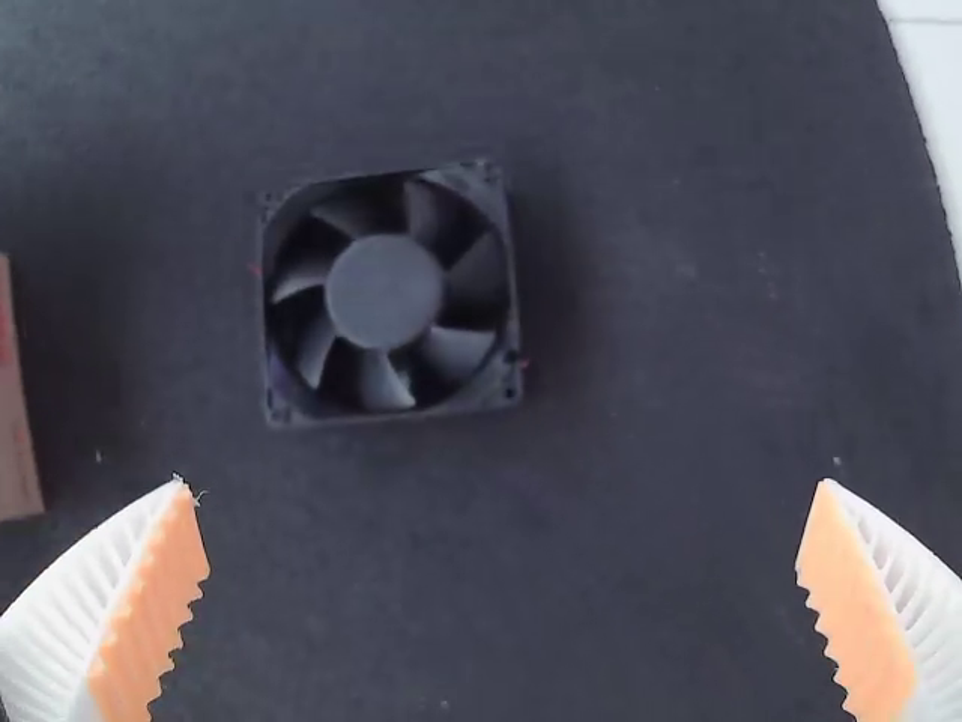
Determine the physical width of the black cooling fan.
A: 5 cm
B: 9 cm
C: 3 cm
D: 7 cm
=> B
